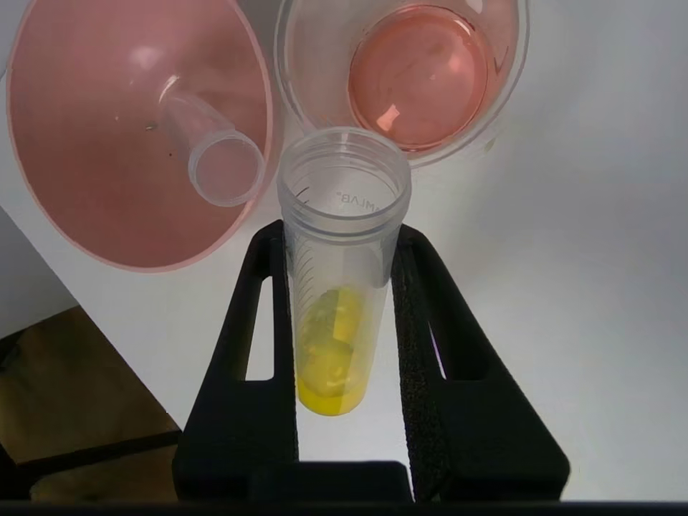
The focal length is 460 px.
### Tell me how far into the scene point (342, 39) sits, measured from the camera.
It's 0.251 meters away.

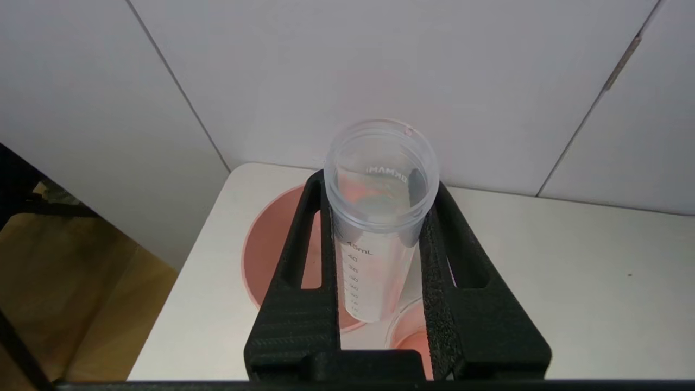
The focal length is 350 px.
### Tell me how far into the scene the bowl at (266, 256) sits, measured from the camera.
It's 0.345 meters away.

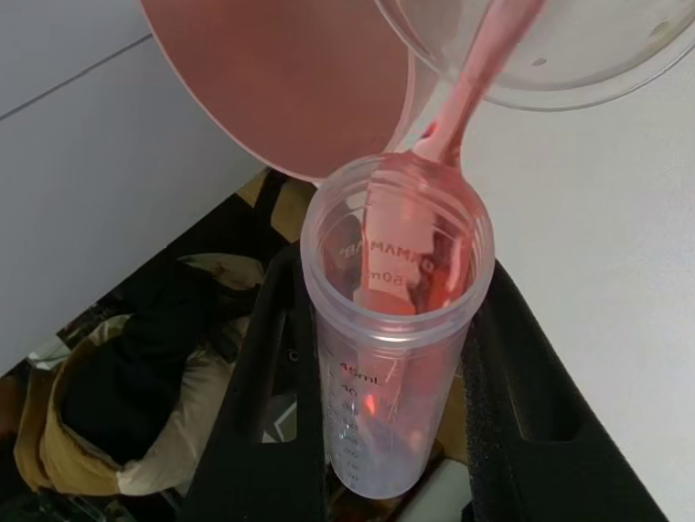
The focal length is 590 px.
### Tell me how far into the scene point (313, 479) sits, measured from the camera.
It's 0.073 meters away.

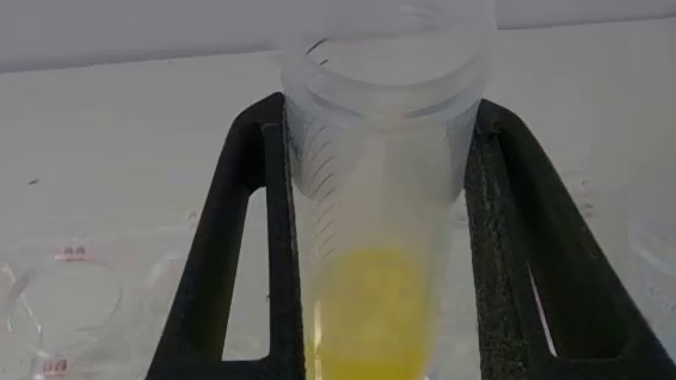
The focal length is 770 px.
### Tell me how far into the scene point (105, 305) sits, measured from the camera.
It's 0.297 meters away.

